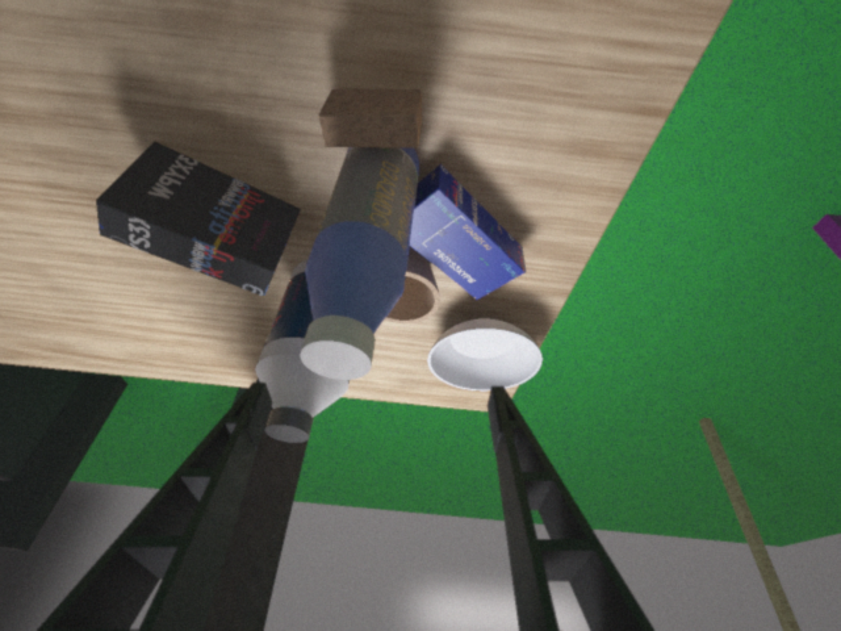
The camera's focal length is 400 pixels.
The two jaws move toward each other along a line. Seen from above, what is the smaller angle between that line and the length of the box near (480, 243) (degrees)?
about 44°

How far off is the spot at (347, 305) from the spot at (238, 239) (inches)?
about 5.1 inches

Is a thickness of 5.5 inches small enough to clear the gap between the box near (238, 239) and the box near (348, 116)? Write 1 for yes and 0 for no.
0

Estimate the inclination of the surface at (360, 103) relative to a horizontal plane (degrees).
about 90°

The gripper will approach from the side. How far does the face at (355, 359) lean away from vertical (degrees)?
about 90°

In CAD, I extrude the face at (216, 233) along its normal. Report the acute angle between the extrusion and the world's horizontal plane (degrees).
about 0°

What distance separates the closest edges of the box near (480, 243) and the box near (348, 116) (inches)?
about 1.2 inches

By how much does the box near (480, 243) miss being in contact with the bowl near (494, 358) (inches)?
about 1.3 inches

